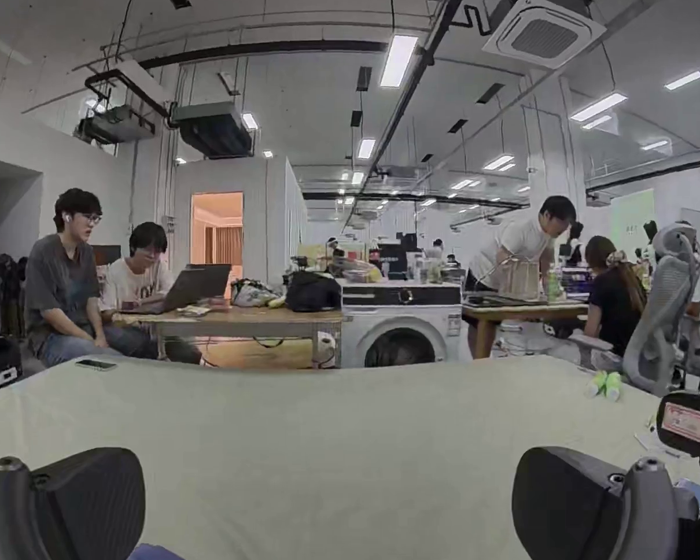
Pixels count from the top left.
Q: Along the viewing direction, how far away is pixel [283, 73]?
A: Looks like 611 centimeters.
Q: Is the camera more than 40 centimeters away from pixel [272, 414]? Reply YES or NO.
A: YES
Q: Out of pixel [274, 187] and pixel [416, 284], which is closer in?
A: Pixel [416, 284], by the look of it.
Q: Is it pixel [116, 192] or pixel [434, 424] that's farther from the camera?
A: The more distant is pixel [116, 192].
